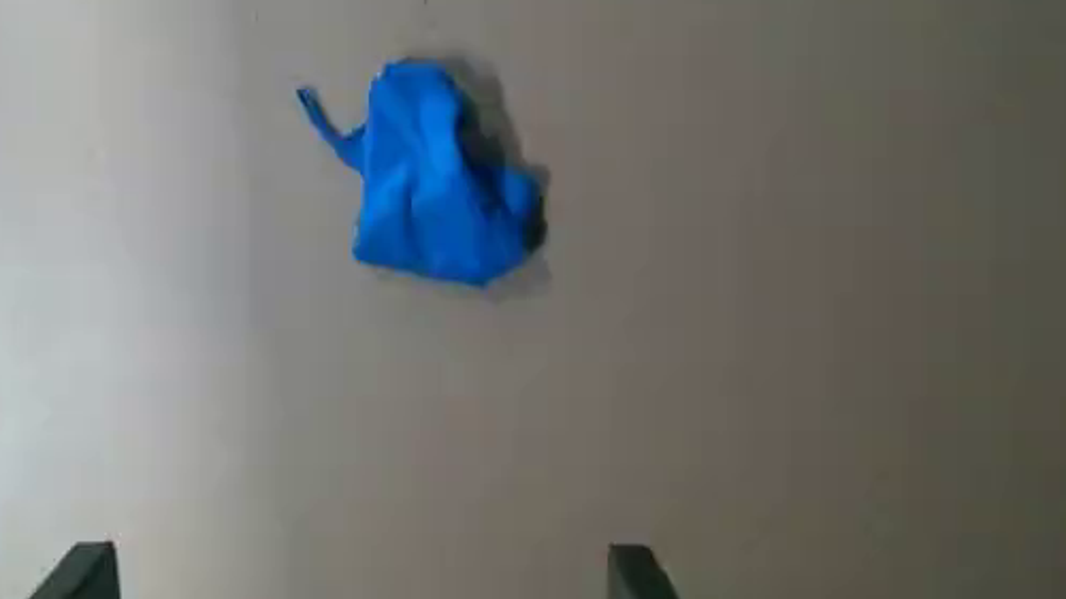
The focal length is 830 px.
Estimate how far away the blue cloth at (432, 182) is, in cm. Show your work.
Real size: about 15.5 cm
Edges: (391, 64), (467, 281)
Size in pixels = sqrt((467 - 391)^2 + (281 - 64)^2) = 230 px
Distance from the camera = focal length * real size / size in pixels = 830 * 15.5 / 230 = 55.9 cm
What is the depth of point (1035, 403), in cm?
60.0
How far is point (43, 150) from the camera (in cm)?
58.5
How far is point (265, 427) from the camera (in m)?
0.611
